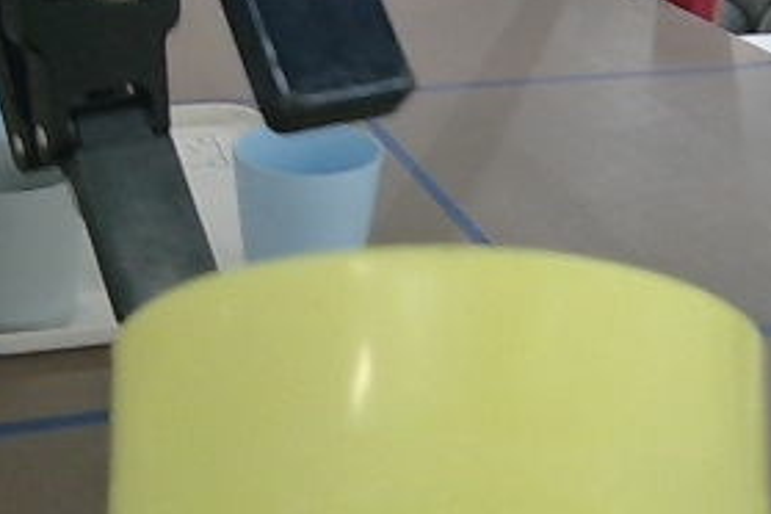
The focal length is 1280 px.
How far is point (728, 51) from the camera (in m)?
1.128
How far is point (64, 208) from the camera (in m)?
0.611
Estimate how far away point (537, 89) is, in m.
1.008
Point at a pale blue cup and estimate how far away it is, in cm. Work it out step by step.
Location: (308, 186)
Edges: (239, 196), (377, 185)
Apparent size = √((377 − 239)² + (196 − 185)²) = 138 px
Physical size ≈ 6.9 cm
Distance from the camera = focal length × physical size ÷ apparent size = 1280 × 6.9 ÷ 138 = 64.0 cm
